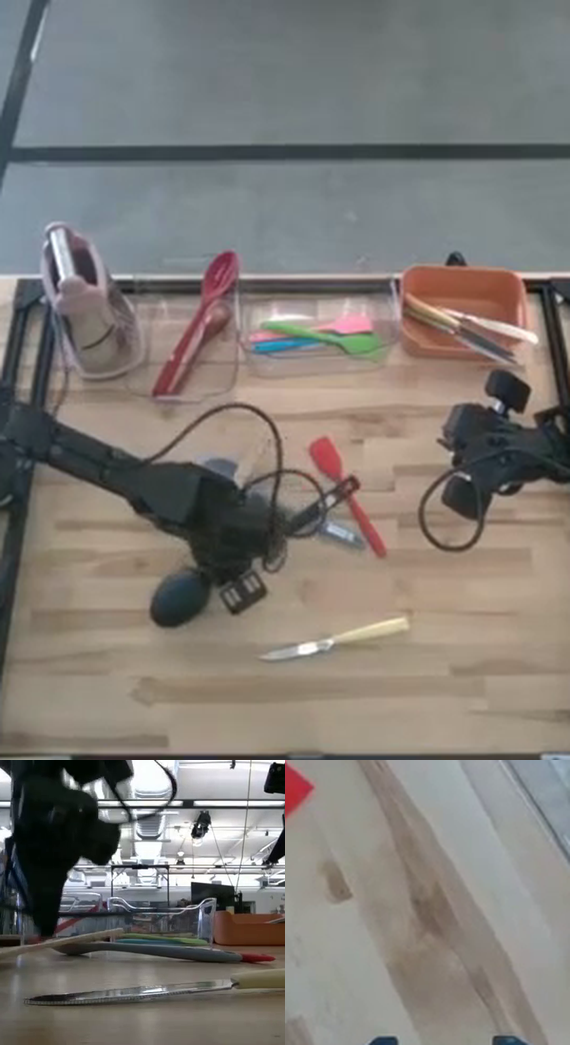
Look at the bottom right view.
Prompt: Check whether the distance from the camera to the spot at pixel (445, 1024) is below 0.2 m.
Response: No.

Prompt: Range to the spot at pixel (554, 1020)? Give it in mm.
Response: About 280 mm.

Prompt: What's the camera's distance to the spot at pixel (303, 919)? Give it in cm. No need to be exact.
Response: That's 27 cm.

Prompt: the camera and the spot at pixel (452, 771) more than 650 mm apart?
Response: No.

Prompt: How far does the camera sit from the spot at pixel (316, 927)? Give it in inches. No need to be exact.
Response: 10 in or so.

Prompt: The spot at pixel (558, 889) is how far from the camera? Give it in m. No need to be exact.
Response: I'd estimate 0.31 m.

